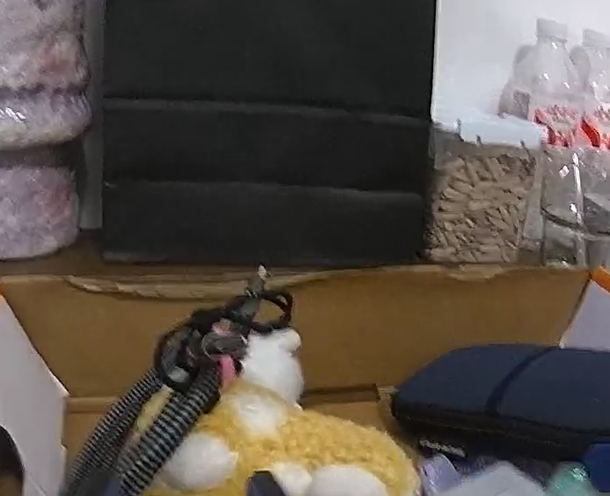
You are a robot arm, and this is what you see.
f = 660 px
1. How far does the black bag seen at (269, 61) lie from the point of view of this shot?
A: 125.4cm B: 48.4cm C: 77.9cm
B
2. Distance from the vase seen at (10, 105) to the black bag seen at (269, 61)?
A: 10.9cm B: 3.4cm C: 19.6cm D: 6.1cm
C
3. Find the distance between the point at (605, 308) and the camera.
A: 63.7cm B: 116.6cm C: 34.8cm
C
4. Estimate how far the point at (283, 41) lies from the point at (442, 89) in the physical scene.
A: 21.0cm B: 11.5cm
A
5. Roughly how much farther back than the point at (160, 425) is the point at (143, 250)?
A: 49.1cm B: 30.6cm C: 19.1cm
B
6. What's the depth of the vase seen at (10, 105) in this frame?
A: 18.8cm B: 44.3cm C: 28.9cm D: 67.9cm
B
